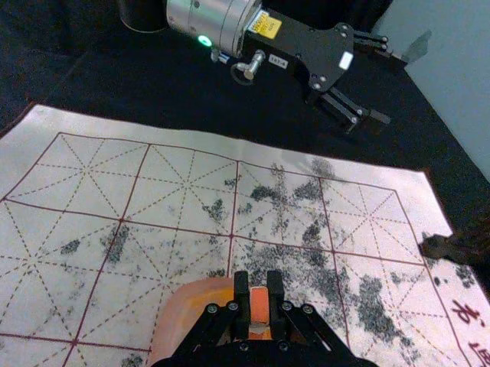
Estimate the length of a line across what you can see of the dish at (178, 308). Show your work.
Real size ≈ 6.7 cm
Opposite edges: (151, 343), (223, 277)
Size in the image = sqrt((223 - 151)^2 + (343 - 277)^2) = 98 px
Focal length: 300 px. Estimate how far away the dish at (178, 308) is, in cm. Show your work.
Depth = focal length * real size / size in the image = 300 * 6.7 / 98 = 20.5 cm
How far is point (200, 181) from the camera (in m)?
0.313
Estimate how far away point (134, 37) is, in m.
0.499
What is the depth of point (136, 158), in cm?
31.7
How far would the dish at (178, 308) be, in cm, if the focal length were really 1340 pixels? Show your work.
Depth = focal length * real size / size in the image = 1340 * 6.7 / 98 = 91.6 cm
